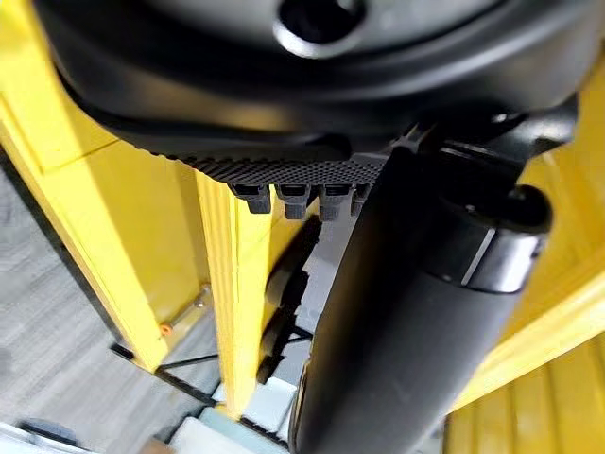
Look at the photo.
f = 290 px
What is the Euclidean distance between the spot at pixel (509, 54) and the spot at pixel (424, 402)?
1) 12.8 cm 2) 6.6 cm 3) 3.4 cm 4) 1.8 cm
2
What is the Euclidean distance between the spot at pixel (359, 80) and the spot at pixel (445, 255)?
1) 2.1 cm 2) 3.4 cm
2
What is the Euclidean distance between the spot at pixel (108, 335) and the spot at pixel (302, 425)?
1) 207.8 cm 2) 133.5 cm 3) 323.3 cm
2
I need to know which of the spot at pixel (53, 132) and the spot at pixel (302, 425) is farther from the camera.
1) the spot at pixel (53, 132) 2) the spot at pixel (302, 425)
1
